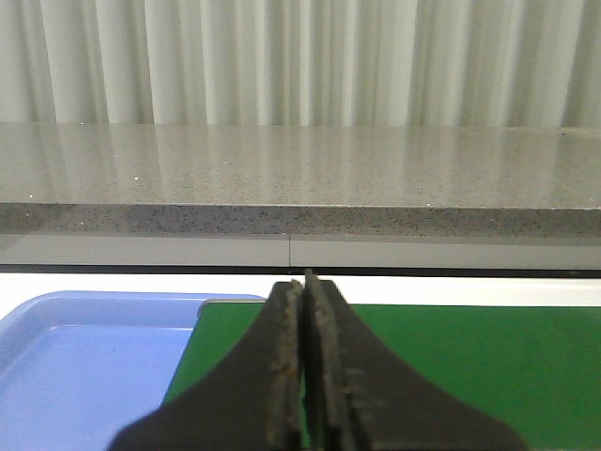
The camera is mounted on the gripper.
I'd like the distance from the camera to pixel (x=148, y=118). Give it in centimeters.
approximately 115.0cm
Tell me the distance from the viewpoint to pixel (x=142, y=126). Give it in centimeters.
approximately 112.4cm
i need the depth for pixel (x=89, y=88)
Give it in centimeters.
approximately 114.3cm
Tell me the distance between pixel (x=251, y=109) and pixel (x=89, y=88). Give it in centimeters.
approximately 40.3cm
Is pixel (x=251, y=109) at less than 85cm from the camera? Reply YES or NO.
NO
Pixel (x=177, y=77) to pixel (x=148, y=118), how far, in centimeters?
approximately 13.1cm
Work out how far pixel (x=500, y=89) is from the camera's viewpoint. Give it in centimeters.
approximately 104.3cm
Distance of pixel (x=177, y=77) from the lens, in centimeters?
approximately 110.5cm
